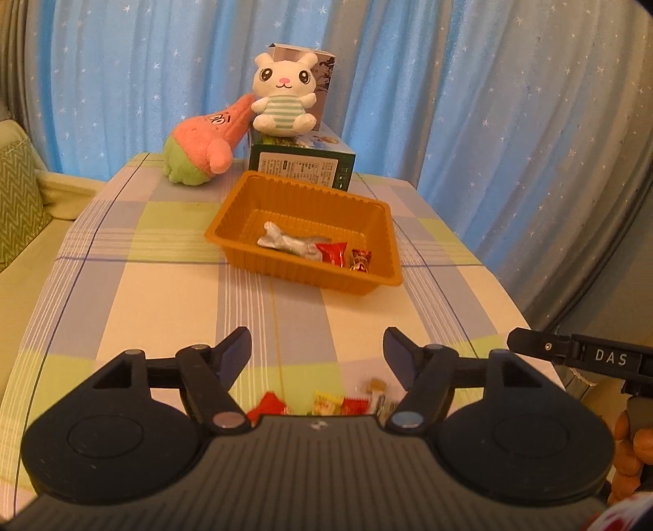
### Distance from camera: which is greater, pixel (x=545, y=140) or the tray @ (x=380, y=282)?
pixel (x=545, y=140)

### Quick one: depth of pixel (x=322, y=333)? Measure in m. Digits only.
0.386

### How much greater is the camera distance to pixel (x=464, y=126) than to pixel (x=191, y=362)? Measure in m. Digits only.
0.741

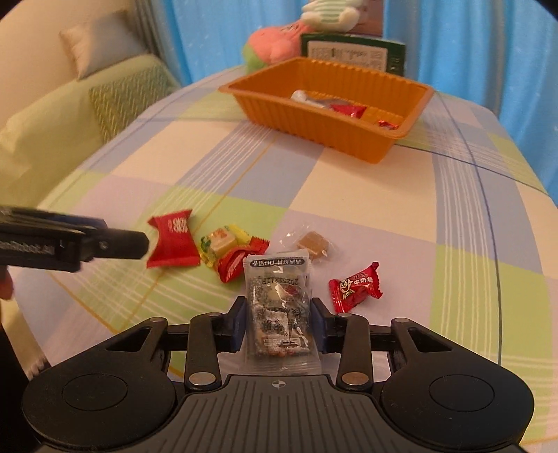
### Distance from camera: which is greater, the small red milk candy @ (x=355, y=286) or the orange tray @ (x=349, y=139)?
orange tray

### Quick one: depth of the yellow-green candy @ (x=223, y=244)? Measure in m. Digits only.
0.210

### How much greater is the camera distance to pixel (x=255, y=179) than to pixel (x=491, y=316)? Measure in m. Digits only.
0.129

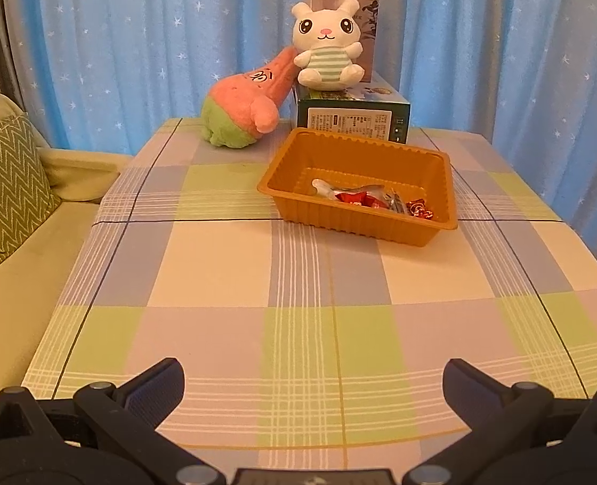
### Distance from camera: which is greater, the taller carton @ (x=367, y=19) or the table @ (x=239, y=268)?
taller carton

### Quick one: depth of pixel (x=414, y=113)? Measure in m. Digits only.
1.026

### How much greater is the camera distance to pixel (x=586, y=213) than to pixel (x=227, y=364)? Measure in m. Digits only.
0.643

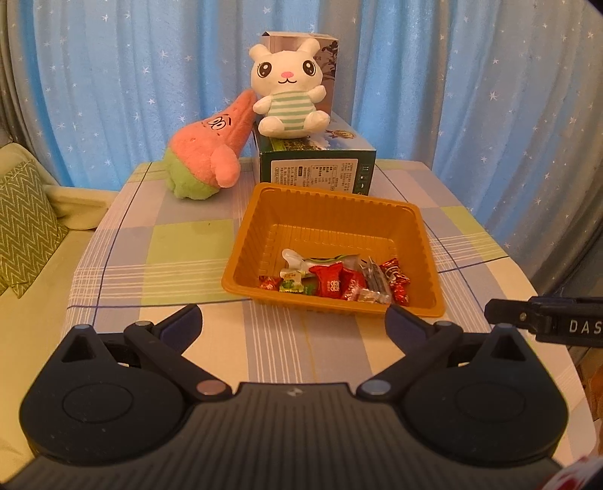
### Distance from camera: which is greater, the taller box @ (x=328, y=57) or pixel (x=452, y=79)?
pixel (x=452, y=79)

### Quick one: depth of the orange plastic tray @ (x=286, y=211)? Measure in m. Digits only.
0.466

